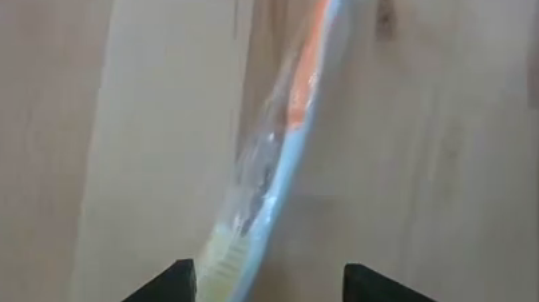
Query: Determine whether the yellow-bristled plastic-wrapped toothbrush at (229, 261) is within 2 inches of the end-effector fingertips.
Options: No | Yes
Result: Yes
